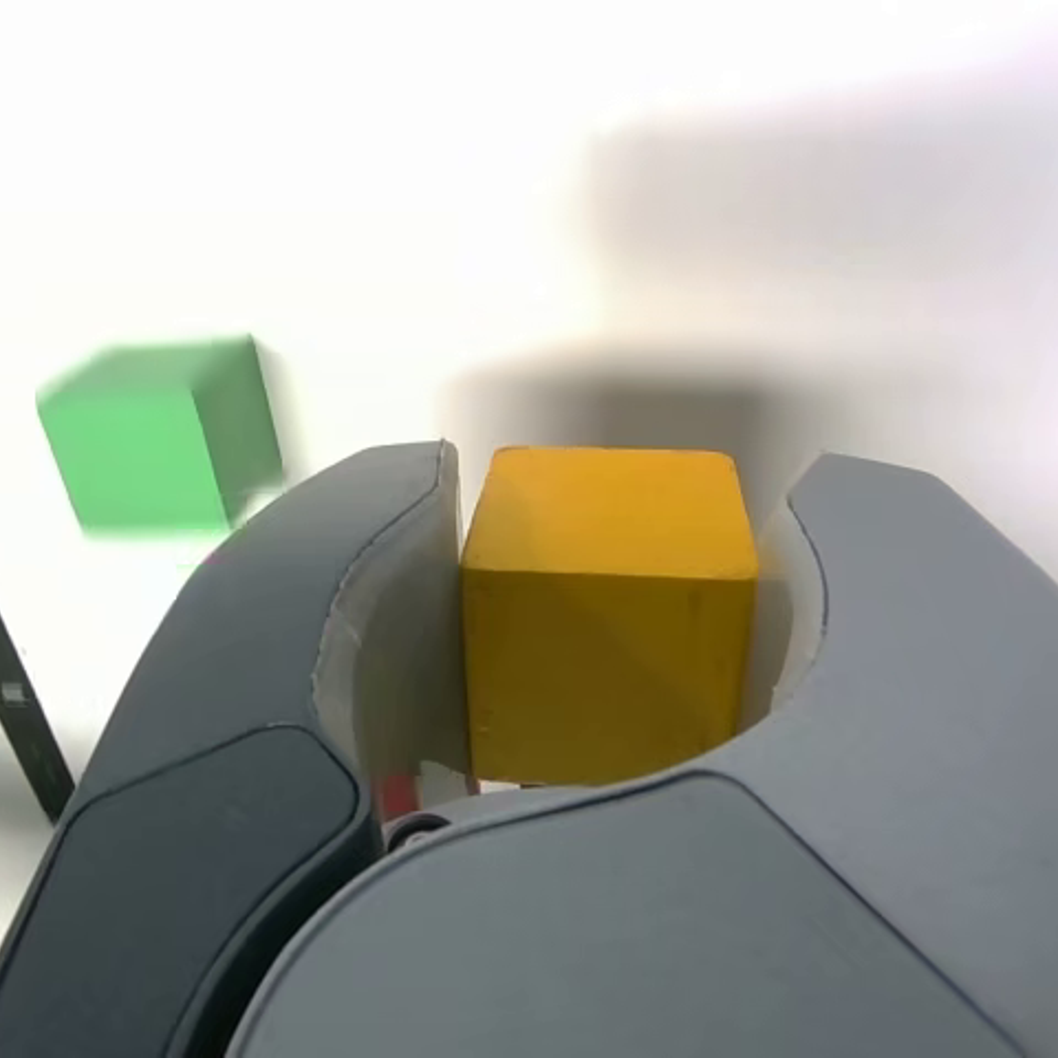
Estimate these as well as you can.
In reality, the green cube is 6 centimetres wide.
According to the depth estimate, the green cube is 20 centimetres from the camera.
